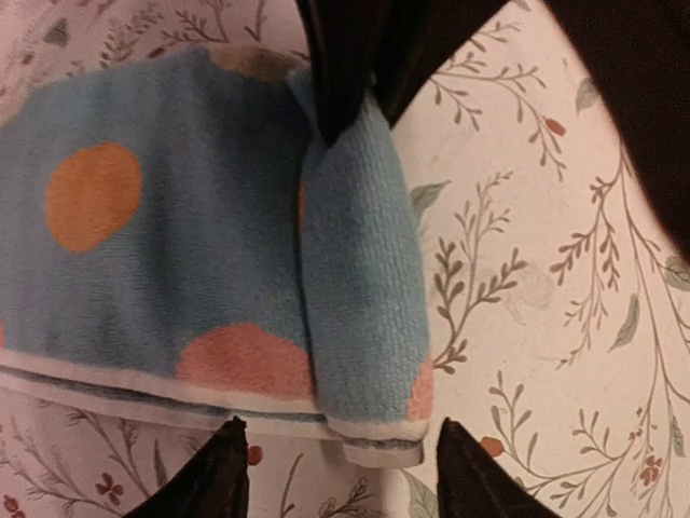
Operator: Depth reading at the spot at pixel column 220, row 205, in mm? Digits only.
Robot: 117
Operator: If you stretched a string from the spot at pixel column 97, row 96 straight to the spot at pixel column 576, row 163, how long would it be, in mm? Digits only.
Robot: 208
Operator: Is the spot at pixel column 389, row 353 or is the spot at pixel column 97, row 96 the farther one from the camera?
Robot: spot at pixel column 97, row 96
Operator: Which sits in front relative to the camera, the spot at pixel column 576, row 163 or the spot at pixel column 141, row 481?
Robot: spot at pixel column 141, row 481
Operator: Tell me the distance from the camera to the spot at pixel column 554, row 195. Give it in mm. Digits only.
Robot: 130
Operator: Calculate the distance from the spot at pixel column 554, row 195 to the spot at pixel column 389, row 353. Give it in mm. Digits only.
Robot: 95
